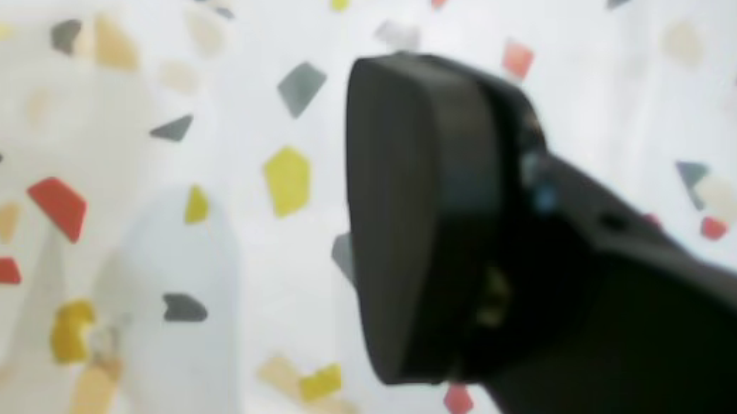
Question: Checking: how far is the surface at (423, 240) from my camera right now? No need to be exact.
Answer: approximately 8 centimeters

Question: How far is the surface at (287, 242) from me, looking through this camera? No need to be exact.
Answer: approximately 16 centimeters

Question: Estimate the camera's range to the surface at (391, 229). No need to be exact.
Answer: approximately 9 centimeters

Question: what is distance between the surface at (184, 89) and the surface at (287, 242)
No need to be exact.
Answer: approximately 4 centimeters

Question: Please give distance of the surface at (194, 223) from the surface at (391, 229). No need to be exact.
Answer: approximately 7 centimeters

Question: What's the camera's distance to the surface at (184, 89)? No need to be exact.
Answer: approximately 16 centimeters

